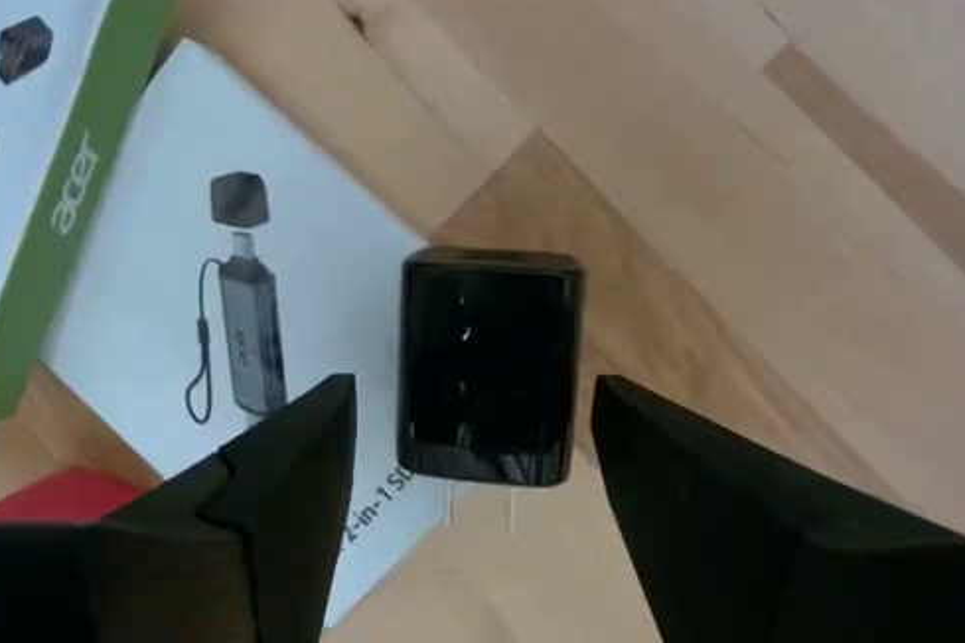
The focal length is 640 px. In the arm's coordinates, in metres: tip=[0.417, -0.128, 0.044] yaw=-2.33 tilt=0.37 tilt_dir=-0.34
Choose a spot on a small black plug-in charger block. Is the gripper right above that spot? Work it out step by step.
Small black plug-in charger block: at (492, 369)
Spot straight below the gripper: (479, 405)
Offset right in the image ~ 0.002 m
Offset up in the image ~ 0.006 m
Image right, in the arm's axes = (cos(yaw), sin(yaw)) = (cos(-2.33), sin(-2.33)) = (-0.688, -0.725)
Image up, in the arm's axes = (-sin(yaw), cos(yaw)) = (0.725, -0.688)
Move = offset right * image right + offset up * image up = 0.002 * (-0.688, -0.725) + 0.006 * (0.725, -0.688) = (0.003, -0.006) m
Goal = tip + move = (0.417, -0.128) + (0.003, -0.006) = (0.420, -0.134) m
Distance to move = sqrt(0.003**2 + (-0.006)**2) = 0.007 m
Lined up (within 0.02 m)? 0.007 < 0.02, so yes
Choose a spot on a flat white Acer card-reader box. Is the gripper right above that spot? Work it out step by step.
Flat white Acer card-reader box: at (247, 308)
Spot straight below the gripper: (479, 405)
Offset right in the image ~ -0.053 m
Offset up in the image ~ 0.016 m
Image right, in the arm's axes = (cos(yaw), sin(yaw)) = (cos(-2.33), sin(-2.33)) = (-0.688, -0.725)
Image up, in the arm's axes = (-sin(yaw), cos(yaw)) = (0.725, -0.688)
Move = offset right * image right + offset up * image up = -0.053 * (-0.688, -0.725) + 0.016 * (0.725, -0.688) = (0.048, 0.027) m
Goal = tip + move = (0.417, -0.128) + (0.048, 0.027) = (0.465, -0.101) m
Distance to move = sqrt(0.048**2 + 0.027**2) = 0.055 m
Lined up (within 0.02 m)? 0.055 >= 0.02, so no
